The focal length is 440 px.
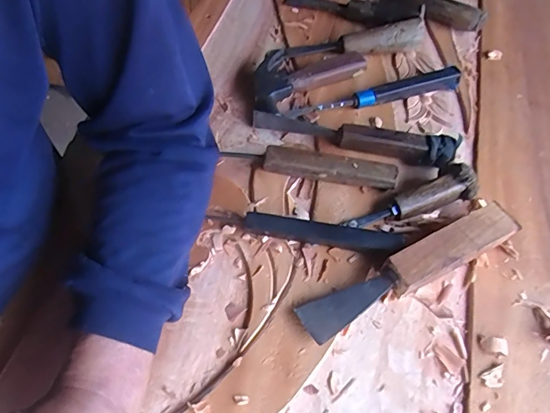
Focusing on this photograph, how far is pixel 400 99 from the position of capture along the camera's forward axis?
0.549 metres

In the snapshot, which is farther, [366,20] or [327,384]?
[366,20]

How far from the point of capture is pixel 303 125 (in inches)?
19.75

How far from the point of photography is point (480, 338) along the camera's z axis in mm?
393

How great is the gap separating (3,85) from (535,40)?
678 mm

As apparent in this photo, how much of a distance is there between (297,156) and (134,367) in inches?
9.96

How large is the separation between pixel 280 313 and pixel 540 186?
0.319 meters

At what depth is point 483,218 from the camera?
42.4cm

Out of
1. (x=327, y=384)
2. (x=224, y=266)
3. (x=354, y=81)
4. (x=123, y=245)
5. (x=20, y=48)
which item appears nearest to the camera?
(x=20, y=48)

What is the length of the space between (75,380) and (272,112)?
32.6cm

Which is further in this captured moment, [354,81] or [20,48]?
[354,81]

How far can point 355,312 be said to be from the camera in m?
0.383

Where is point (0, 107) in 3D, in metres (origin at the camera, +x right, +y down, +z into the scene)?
(-0.153, -0.055, 0.236)

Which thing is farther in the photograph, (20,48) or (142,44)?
(142,44)

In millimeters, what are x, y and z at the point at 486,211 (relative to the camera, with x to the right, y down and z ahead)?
(201, 5, 429)

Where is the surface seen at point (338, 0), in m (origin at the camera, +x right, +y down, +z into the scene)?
(0.094, -0.304, 0.649)

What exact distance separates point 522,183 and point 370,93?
19.2cm

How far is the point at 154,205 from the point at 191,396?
15.5 centimetres

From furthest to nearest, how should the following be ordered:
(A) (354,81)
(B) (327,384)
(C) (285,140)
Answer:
(A) (354,81) → (C) (285,140) → (B) (327,384)

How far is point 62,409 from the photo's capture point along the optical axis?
27.0 centimetres

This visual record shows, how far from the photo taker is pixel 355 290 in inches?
15.65

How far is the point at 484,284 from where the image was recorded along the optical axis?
0.425 meters

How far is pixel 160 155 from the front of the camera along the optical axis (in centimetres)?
32.9
